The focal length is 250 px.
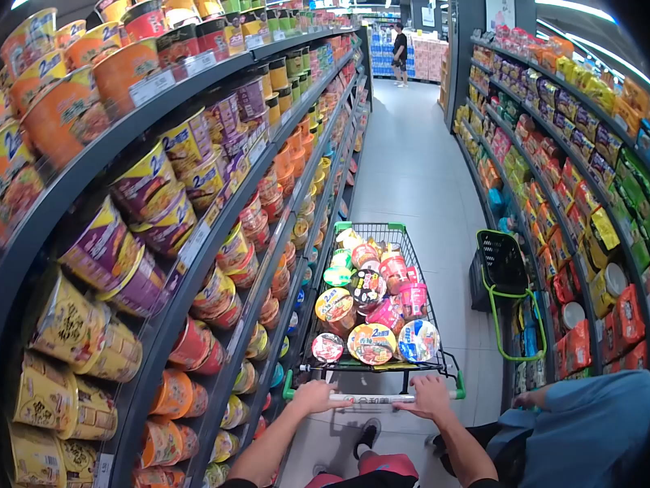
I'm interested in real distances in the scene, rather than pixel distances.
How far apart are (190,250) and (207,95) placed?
501mm

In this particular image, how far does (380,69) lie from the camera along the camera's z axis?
4.289 m

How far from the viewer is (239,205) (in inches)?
22.53

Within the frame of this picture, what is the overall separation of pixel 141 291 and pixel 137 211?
14.0 centimetres

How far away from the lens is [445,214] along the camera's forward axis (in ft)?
7.555

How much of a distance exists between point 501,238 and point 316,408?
1.851 meters

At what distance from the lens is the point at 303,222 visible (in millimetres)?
1156

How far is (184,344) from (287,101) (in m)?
0.833

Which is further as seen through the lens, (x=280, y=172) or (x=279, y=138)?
(x=280, y=172)

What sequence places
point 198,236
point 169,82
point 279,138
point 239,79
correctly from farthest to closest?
point 279,138 → point 239,79 → point 198,236 → point 169,82

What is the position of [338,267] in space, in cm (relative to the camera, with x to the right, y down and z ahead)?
(5.4, 9.4, 101.7)

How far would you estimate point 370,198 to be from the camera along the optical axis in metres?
2.316

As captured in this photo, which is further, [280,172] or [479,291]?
[479,291]

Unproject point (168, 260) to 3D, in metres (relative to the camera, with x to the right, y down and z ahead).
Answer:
(-0.332, 0.032, 0.459)

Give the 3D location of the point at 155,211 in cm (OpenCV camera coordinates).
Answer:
(-29.4, -6.1, 36.3)

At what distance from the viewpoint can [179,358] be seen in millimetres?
431

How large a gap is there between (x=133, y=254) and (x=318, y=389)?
519mm

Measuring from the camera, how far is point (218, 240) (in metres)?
0.506

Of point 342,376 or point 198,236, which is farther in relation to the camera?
point 342,376

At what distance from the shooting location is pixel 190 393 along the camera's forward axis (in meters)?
0.440

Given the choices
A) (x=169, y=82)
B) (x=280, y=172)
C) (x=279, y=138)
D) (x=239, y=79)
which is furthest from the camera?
(x=280, y=172)

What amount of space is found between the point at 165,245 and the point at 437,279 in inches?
72.59

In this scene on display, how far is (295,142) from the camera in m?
0.971
